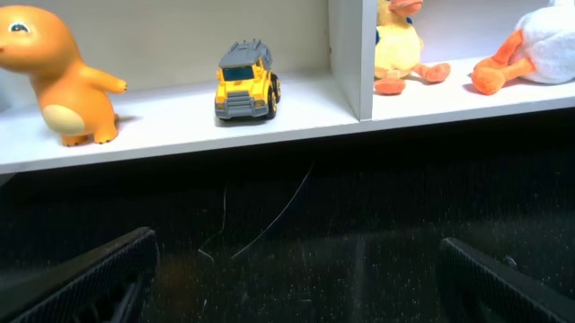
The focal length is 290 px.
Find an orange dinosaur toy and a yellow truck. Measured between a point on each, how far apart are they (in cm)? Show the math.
Orange dinosaur toy: at (61, 82), depth ≈ 28.9 cm
Yellow truck: at (247, 81), depth ≈ 31.3 cm
Offset across the image ≈ 18.4 cm
Depth offset = 31.3 − 28.9 = 2.4 cm
Distance = √(offset across the image² + depth offset²) = √(18.4² + 2.4²) = 18.6 cm
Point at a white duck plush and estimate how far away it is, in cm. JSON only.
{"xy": [530, 54], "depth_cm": 29.1}
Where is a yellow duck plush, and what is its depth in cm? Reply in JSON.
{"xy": [401, 49], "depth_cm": 33.2}
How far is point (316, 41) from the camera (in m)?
0.431
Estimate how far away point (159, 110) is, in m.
0.385
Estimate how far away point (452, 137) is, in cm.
41.8
